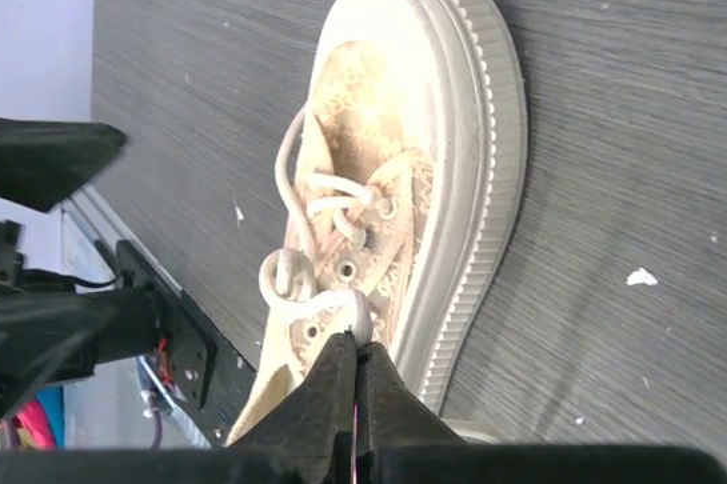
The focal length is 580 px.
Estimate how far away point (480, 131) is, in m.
0.210
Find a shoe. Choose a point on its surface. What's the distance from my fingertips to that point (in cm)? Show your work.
Where the fingertips would meet: pixel (357, 352), depth ≈ 14.9 cm
Shoe: pixel (402, 198), depth ≈ 22.2 cm
Forward = object depth − fingertip depth = 22.2 − 14.9 = 7.3 cm
Right of the fingertips ≈ 1.6 cm
Down from the fingertips ≈ -5.0 cm
Total distance = √(forward² + right² + down²) = √(7.3² + 1.6² + (-5.0)²) = 9.0 cm
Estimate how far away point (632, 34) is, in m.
0.195
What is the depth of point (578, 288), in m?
0.222
